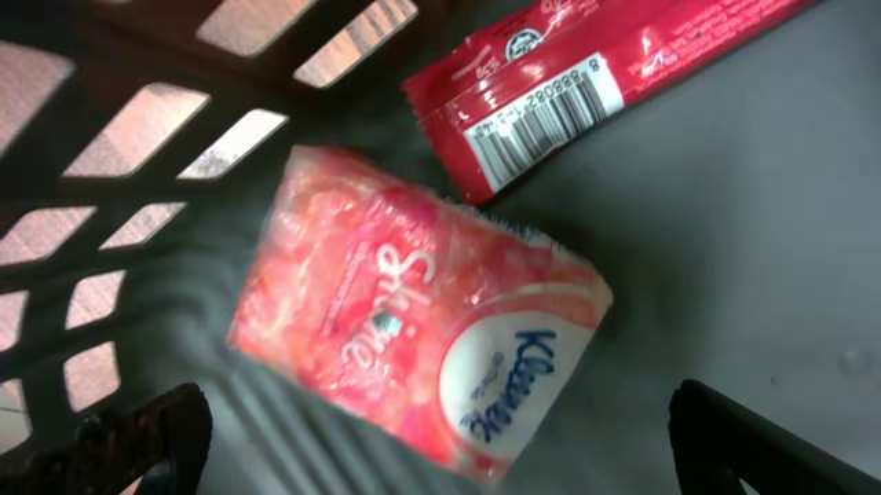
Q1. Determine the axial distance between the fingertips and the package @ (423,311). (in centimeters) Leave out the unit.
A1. 0.6

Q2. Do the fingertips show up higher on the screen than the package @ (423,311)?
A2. no

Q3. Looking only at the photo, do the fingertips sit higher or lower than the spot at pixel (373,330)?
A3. lower

